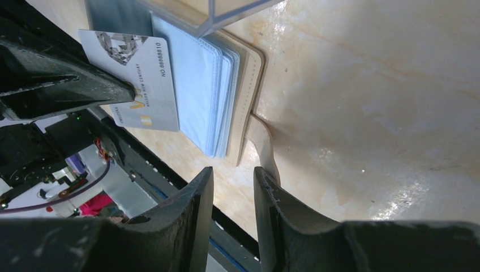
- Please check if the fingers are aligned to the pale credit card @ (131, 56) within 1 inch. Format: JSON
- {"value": false}
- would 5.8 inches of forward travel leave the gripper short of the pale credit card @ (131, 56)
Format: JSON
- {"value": false}
